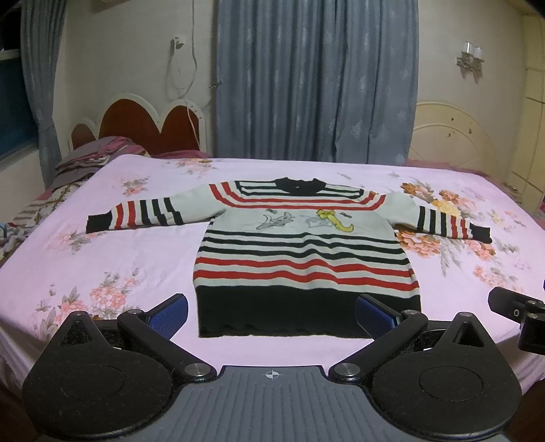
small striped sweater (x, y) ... column 303, row 252
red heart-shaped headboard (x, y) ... column 146, row 128
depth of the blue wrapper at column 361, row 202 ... blue wrapper not found
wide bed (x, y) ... column 136, row 248
